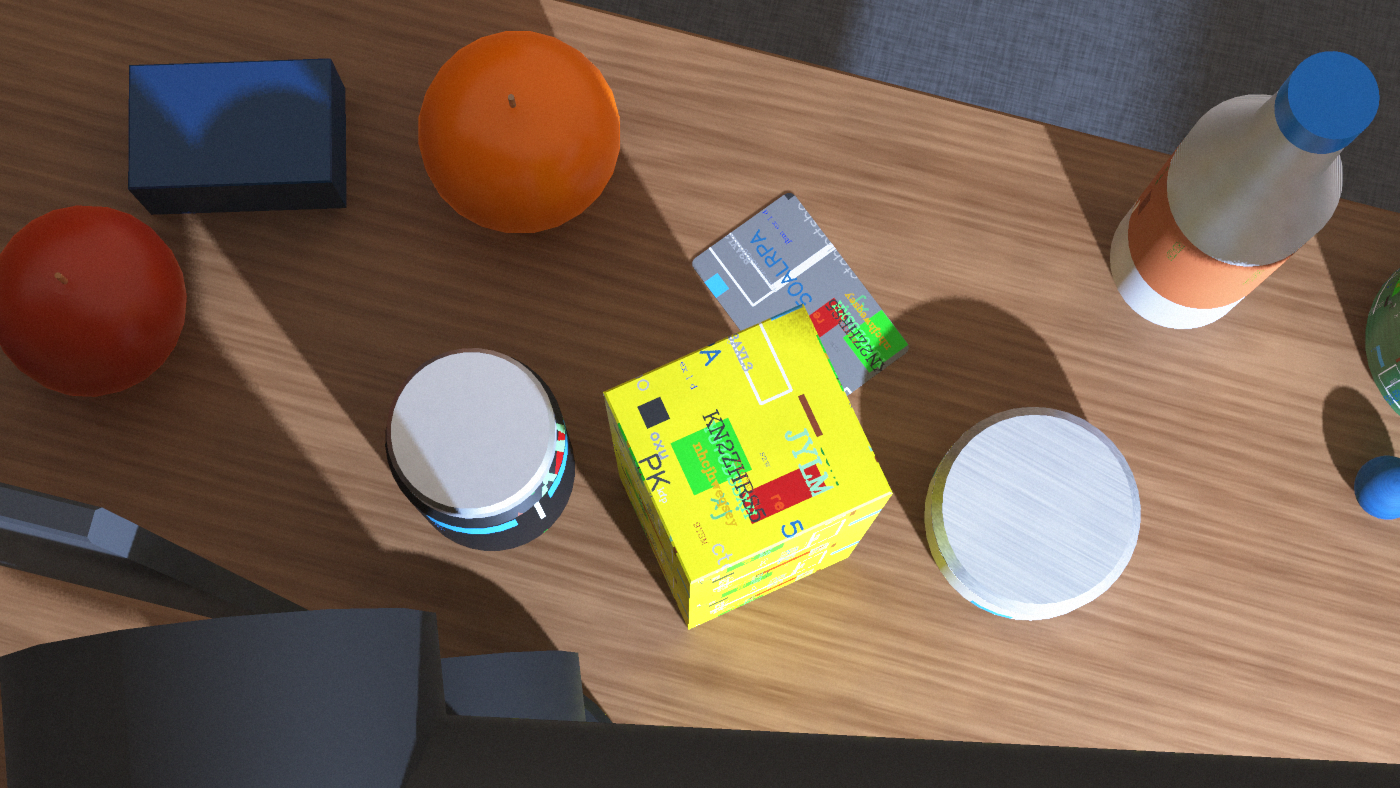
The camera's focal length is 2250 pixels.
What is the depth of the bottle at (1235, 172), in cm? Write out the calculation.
Actual size ≈ 5.8 cm
Edge pixels: (1194, 127), (1302, 245)
Size in pixels = sqrt((1302 - 1194)^2 + (245 - 127)^2) = 160 px
Depth = focal length * actual size / size in pixels = 2250 * 5.8 / 160 = 81.6 cm
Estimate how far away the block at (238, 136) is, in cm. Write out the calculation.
Actual size ≈ 8.8 cm
Edge pixels: (128, 140), (345, 133)
Size in pixels = sqrt((345 - 128)^2 + (140 - 133)^2) = 217 px
Depth = focal length * actual size / size in pixels = 2250 * 8.8 / 217 = 91.2 cm
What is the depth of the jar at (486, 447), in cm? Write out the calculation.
Actual size ≈ 6.8 cm
Edge pixels: (394, 478), (564, 422)
Size in pixels = sqrt((564 - 394)^2 + (478 - 422)^2) = 179 px
Depth = focal length * actual size / size in pixels = 2250 * 6.8 / 179 = 85.5 cm
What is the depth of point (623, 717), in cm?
92.8
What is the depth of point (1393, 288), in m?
0.927
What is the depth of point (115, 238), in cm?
89.6
